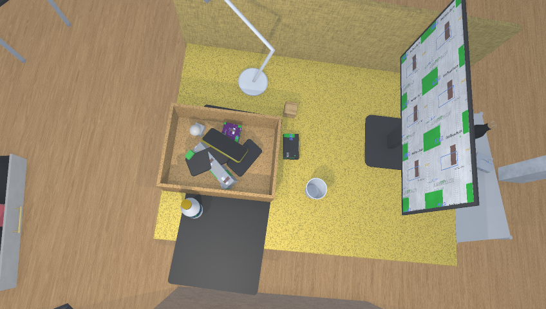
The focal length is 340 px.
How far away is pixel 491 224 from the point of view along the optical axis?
1589 mm

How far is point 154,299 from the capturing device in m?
2.01

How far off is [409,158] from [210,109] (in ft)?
2.34

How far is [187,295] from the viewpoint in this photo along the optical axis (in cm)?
175.8

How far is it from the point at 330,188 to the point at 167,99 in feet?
4.76

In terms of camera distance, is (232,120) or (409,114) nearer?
(409,114)

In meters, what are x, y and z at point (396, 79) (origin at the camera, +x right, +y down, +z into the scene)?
(0.536, -0.324, 1.473)

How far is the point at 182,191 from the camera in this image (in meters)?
1.22

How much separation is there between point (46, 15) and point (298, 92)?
2047 mm

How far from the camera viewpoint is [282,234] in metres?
1.26

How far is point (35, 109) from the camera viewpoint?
219.5cm

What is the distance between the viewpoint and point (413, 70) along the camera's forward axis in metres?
1.21

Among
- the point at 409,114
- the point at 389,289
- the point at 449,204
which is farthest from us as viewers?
the point at 389,289

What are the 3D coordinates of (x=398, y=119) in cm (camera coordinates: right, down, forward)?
(52.4, -14.6, 141.8)

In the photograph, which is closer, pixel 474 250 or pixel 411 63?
pixel 411 63

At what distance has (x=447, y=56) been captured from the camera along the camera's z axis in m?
1.00

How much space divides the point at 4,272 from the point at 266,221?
1.58 m
